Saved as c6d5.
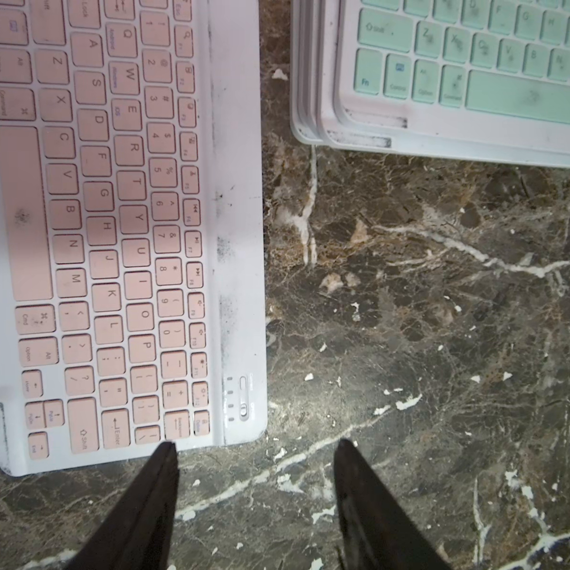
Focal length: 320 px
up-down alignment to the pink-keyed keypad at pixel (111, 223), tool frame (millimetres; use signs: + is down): -32
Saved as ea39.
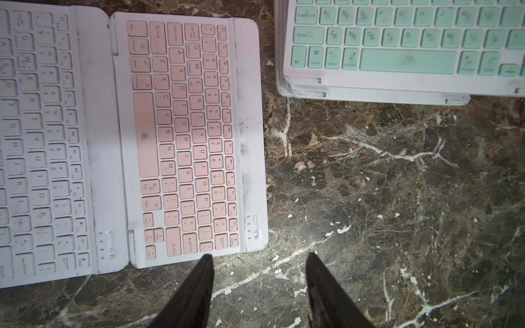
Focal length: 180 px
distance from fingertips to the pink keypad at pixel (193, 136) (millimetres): 154
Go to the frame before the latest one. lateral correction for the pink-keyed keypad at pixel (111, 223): left
